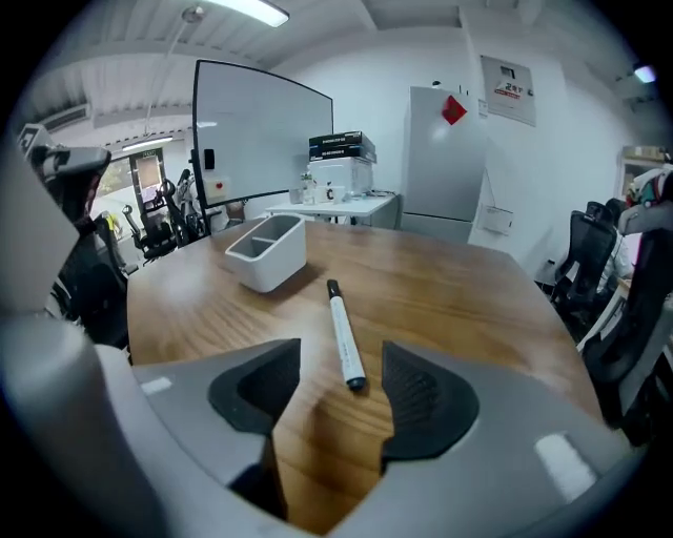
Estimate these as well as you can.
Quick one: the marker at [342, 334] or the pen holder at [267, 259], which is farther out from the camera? pen holder
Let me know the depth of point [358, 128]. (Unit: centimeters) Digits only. 136.5
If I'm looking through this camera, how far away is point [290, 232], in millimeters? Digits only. 238
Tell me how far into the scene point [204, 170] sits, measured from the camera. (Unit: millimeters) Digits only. 607
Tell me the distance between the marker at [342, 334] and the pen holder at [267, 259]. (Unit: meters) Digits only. 0.139
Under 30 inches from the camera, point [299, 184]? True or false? false
